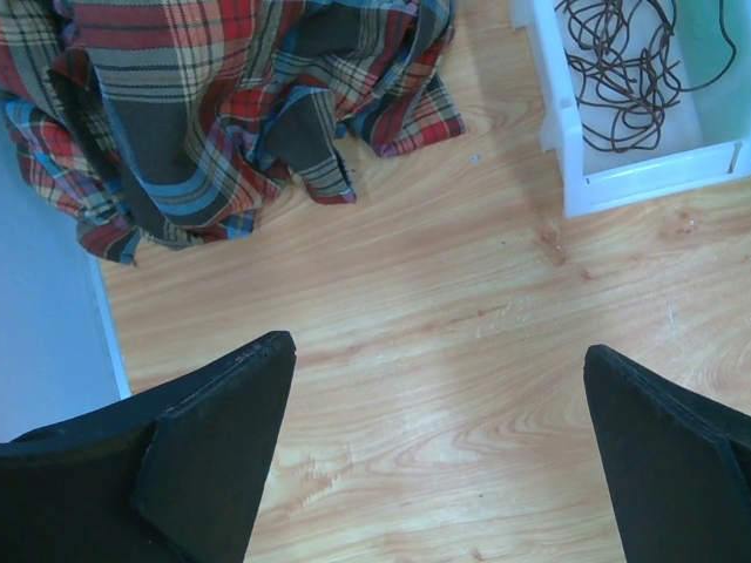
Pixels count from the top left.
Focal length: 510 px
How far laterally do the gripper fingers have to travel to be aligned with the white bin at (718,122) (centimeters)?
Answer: Something like 17.5 cm right.
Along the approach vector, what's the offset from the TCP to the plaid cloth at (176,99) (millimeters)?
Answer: Looks like 132 mm.
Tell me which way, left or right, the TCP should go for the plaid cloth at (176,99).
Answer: Easy: left.
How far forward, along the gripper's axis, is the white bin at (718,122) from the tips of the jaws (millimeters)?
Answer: About 207 mm, forward only.
